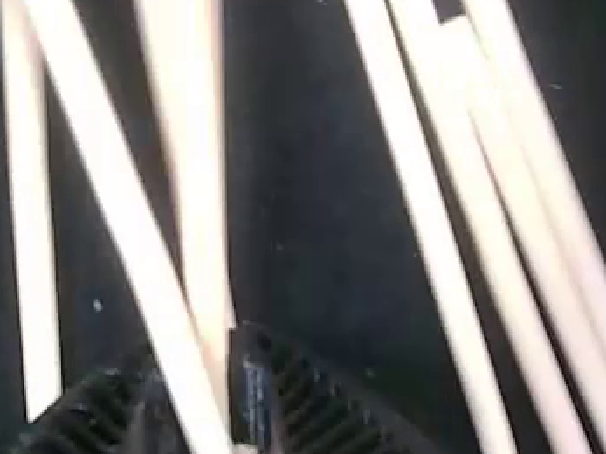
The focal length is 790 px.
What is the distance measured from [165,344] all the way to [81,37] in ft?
0.16

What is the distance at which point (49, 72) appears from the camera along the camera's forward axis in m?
0.12

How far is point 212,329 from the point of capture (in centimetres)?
12.7

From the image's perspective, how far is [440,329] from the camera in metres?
0.14

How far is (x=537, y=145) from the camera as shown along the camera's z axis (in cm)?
13.5

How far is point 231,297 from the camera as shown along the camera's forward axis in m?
0.14

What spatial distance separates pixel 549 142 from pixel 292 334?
0.179ft

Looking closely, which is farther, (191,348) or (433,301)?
(433,301)

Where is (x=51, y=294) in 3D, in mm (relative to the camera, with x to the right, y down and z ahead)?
(-42, 11, 131)

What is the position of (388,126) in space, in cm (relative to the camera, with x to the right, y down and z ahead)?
(1.4, -1.6, 13.0)

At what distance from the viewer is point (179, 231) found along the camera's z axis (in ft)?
0.41

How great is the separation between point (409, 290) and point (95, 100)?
63mm

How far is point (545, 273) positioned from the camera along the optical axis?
14.2cm

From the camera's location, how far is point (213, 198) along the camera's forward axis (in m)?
0.12

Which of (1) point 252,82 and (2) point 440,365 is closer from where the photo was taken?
(1) point 252,82

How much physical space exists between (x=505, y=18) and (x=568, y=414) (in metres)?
0.07

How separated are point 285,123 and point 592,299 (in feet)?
0.21

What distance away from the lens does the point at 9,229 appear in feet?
0.42

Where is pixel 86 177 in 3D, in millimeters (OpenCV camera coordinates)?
(-35, -8, 125)

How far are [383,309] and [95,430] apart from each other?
58mm
